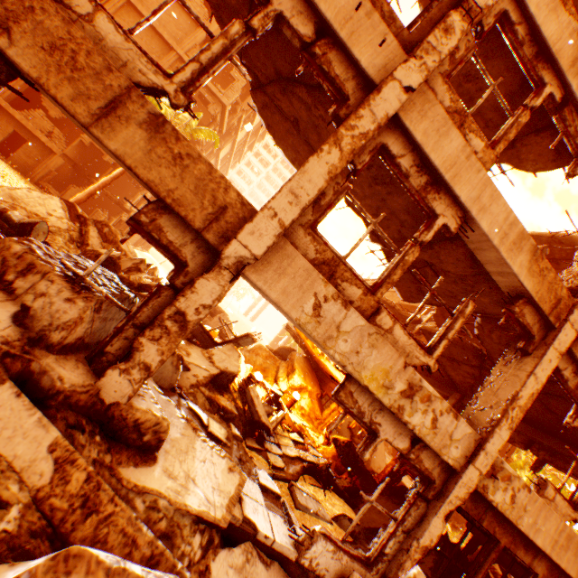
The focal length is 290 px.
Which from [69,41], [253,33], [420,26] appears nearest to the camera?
[69,41]

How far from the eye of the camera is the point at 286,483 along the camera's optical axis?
6.75 m

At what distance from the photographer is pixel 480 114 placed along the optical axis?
20.7ft

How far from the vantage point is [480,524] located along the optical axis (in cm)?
501

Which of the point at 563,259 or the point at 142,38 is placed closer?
the point at 563,259

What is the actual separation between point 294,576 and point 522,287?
18.4 feet

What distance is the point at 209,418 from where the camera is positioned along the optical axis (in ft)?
18.6

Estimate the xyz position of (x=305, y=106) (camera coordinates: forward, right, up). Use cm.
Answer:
(542, 31, 343)

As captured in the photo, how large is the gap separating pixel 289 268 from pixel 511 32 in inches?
208

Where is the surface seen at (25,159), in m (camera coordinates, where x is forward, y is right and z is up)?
(21.30, -19.40, 9.55)

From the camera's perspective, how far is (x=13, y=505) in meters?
2.08

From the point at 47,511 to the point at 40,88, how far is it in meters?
3.82

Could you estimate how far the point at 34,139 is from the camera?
21.4 m

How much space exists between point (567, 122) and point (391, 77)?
370cm

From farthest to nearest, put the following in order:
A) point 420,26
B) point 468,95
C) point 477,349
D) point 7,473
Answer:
point 477,349 > point 468,95 > point 420,26 > point 7,473

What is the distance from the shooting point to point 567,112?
4.98m

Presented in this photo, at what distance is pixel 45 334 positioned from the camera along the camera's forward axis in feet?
9.37

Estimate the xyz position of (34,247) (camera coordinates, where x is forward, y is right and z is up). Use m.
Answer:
(3.12, -2.74, 0.45)

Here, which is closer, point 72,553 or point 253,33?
point 72,553

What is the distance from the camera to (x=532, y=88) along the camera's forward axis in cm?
537

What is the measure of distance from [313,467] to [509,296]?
6.52m

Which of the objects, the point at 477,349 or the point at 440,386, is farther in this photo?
the point at 440,386

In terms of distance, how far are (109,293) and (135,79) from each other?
238 centimetres
